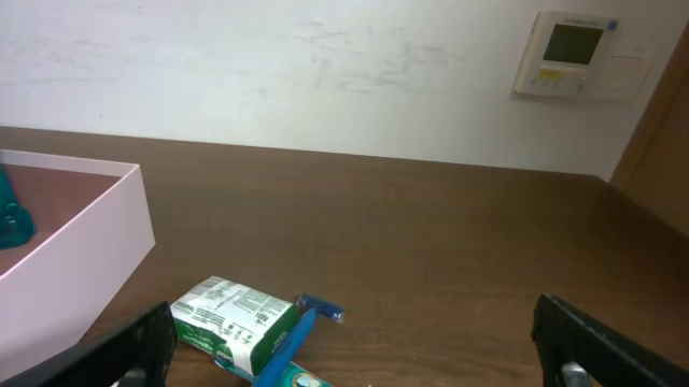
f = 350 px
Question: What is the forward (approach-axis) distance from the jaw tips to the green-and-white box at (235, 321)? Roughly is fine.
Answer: 11 cm

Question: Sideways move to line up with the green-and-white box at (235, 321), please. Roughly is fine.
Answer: Left 8 cm

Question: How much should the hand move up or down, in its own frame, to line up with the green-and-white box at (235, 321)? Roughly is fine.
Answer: Down 12 cm

